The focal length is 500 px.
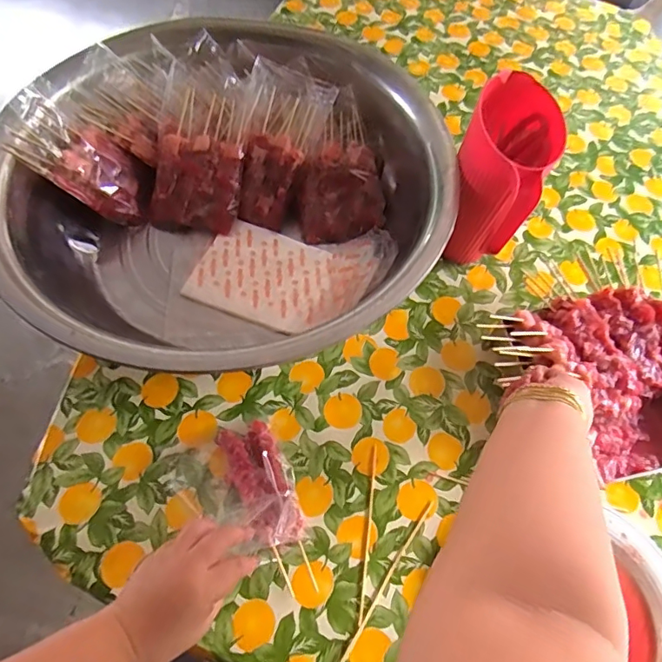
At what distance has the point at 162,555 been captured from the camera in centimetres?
46.4

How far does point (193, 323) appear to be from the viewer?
0.697 metres

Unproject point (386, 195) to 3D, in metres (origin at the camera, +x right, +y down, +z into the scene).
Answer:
(0.086, -0.210, 0.780)

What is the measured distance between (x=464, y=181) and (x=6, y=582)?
55.76 inches

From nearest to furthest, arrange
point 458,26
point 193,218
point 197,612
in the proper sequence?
point 197,612 < point 193,218 < point 458,26

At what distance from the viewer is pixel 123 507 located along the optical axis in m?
0.586

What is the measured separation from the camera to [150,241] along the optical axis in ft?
2.492

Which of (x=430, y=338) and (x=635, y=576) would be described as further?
(x=430, y=338)

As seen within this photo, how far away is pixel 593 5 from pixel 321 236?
0.916m

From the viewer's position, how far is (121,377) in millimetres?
664

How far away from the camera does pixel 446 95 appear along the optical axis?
95.6 centimetres

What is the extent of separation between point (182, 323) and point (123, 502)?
239mm

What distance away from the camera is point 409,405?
0.661 m

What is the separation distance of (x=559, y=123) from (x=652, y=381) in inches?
13.58

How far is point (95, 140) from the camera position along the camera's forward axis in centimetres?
72.8

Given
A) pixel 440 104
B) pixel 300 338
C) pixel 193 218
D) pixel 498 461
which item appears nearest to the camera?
pixel 498 461

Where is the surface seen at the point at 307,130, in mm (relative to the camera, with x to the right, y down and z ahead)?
(-37, -306, 769)

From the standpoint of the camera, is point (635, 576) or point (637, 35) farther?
point (637, 35)

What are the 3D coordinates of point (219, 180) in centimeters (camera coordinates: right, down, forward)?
(-16.8, -22.7, 75.9)

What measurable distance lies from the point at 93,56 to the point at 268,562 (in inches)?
28.56

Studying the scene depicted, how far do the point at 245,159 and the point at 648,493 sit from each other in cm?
70.9

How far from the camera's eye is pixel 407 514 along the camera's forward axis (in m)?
0.595

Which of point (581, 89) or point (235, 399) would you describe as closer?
point (235, 399)
